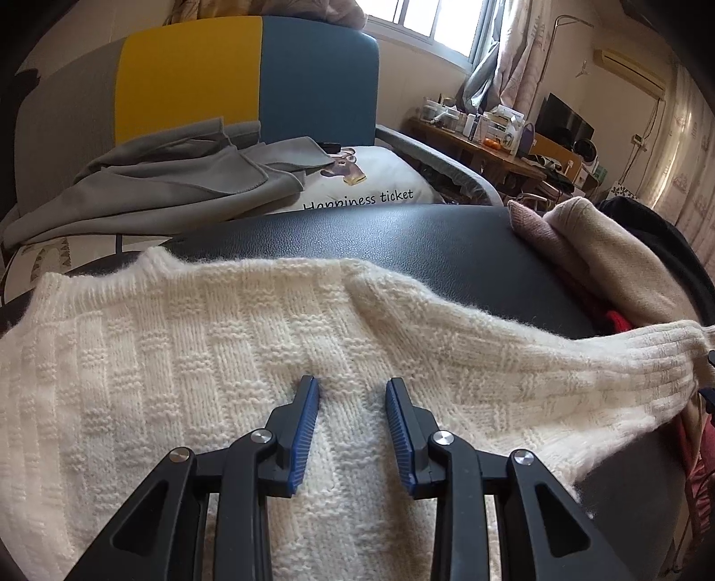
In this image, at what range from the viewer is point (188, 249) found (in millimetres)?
189

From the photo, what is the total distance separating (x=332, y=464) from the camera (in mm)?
95

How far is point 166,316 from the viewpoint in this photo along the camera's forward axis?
0.122 m

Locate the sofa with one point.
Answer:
(250, 76)

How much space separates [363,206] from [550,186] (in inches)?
58.65

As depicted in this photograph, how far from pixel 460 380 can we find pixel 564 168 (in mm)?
2107

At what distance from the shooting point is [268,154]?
49.0 cm

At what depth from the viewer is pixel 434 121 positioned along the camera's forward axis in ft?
3.105

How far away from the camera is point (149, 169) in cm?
38.0

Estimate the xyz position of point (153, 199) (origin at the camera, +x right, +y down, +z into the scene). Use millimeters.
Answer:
(-344, -195, 356)

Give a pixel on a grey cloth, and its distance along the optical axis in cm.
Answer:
[170,183], 37.4 cm

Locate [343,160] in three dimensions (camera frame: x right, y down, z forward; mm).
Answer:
(-20, -344, 560)

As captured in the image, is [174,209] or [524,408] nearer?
[524,408]

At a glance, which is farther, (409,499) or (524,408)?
(524,408)

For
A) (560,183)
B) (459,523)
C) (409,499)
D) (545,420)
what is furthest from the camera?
(560,183)

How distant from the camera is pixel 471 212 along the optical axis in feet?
1.108

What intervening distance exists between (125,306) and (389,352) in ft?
0.490

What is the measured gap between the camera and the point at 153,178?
0.377m

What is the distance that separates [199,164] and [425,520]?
625mm
